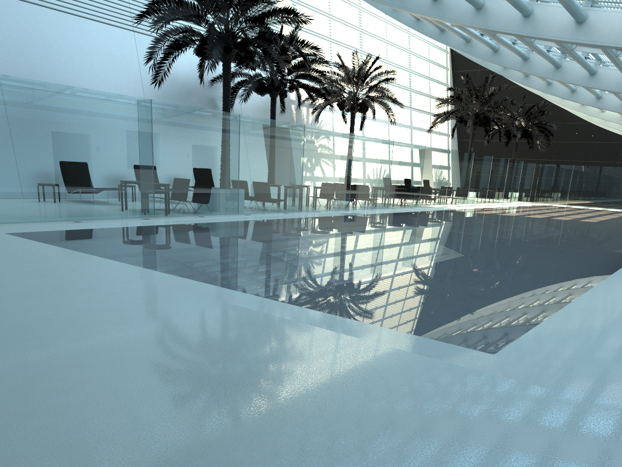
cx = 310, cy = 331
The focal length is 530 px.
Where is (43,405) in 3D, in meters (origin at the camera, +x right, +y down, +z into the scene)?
(-1.47, 0.40, 2.90)

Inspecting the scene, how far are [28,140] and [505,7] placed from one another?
9.34 metres

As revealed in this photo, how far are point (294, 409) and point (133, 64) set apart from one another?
19.8m

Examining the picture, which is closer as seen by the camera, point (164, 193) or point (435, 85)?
point (164, 193)

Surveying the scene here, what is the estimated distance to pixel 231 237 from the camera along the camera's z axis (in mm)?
10485

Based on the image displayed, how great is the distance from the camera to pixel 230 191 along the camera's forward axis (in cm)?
1459

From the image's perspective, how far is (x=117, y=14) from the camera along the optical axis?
60.4 feet

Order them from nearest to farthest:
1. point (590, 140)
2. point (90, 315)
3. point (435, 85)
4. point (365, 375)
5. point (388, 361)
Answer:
point (365, 375) < point (388, 361) < point (90, 315) < point (590, 140) < point (435, 85)

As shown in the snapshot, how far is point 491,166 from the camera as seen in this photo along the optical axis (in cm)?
2976

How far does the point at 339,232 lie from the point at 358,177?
7.79 m

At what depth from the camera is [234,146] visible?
14.4m

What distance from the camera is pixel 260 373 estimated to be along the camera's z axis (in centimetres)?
354

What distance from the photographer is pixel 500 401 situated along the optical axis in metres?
3.31

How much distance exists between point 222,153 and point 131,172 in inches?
113

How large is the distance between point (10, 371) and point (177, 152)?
10.8 m

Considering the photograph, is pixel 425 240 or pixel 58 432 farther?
pixel 425 240

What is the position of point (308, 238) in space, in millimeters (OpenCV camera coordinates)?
(-57, -1939, 10994)

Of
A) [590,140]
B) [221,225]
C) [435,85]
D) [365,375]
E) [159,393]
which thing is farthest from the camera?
[435,85]

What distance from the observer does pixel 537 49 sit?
42.6ft

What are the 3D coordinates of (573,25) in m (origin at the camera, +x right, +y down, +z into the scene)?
(4.57, -5.35, 9.24)

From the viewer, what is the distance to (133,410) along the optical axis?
2901 mm

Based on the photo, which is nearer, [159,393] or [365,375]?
[159,393]

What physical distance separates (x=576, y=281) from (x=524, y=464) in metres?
6.24
